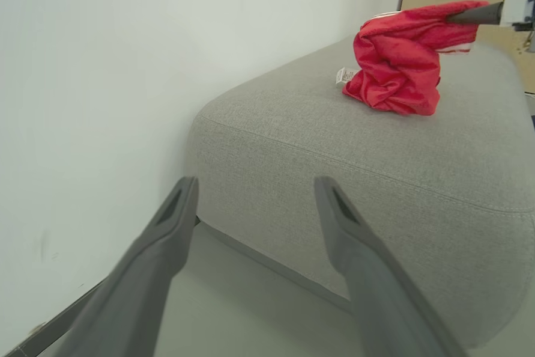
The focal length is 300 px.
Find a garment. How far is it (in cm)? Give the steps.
Location: (402, 38)
Edge pixels: (380, 109), (430, 6)
Size in pixels = sqrt((430 - 380)^2 + (109 - 6)^2) = 114 px
True size: about 14.8 cm
Depth = focal length * true size / size in pixels = 300 * 14.8 / 114 = 38.9 cm
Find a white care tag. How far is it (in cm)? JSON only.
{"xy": [346, 74], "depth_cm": 52.2}
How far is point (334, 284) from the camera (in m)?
0.441
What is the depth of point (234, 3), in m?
0.620
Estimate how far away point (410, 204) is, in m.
0.346
